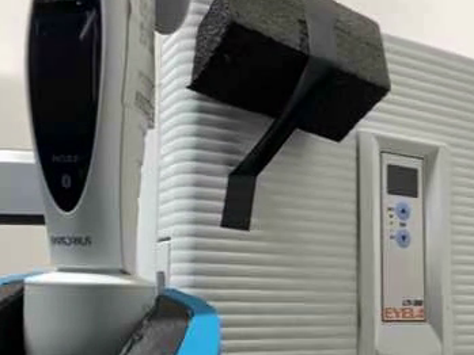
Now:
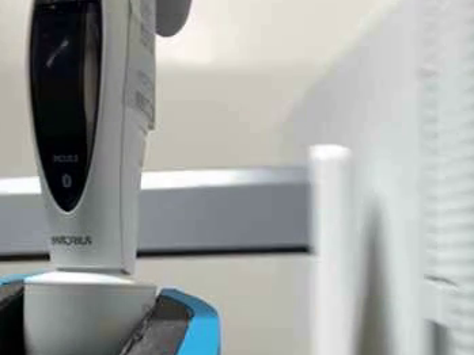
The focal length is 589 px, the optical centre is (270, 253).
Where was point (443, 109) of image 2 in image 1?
[166, 111]
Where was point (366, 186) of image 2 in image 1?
hidden
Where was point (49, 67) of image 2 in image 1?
on the gripper
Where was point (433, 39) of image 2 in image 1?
[161, 60]
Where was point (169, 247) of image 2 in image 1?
out of view
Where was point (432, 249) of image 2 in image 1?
[159, 217]
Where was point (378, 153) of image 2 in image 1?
hidden
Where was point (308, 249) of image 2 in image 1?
hidden
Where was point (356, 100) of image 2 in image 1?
hidden
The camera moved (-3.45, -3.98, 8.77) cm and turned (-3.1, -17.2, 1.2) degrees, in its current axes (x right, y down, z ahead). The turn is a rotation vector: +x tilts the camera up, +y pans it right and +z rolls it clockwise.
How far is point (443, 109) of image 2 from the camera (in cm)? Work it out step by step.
In image 1: (166, 111)
Lens distortion: small
With the camera's turn undone = (166, 111) rotated by (3.1, 17.2, -1.2) degrees = (341, 78)
Disparity in x = 341 - 443 = -102 px
Pixels from centre = 341 - 270 = 71 px
Depth = (focal length × move right - pixels from centre × move ahead) / disparity = (589 × (-3.45) - 71 × 8.77) / (-102) = (-2032.05 - 622.67) / (-102) = -2654.72 / (-102) = 26.0 cm
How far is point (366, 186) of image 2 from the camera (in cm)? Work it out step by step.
In image 1: hidden, so can't triangulate
Depth ≈ 36.3 cm
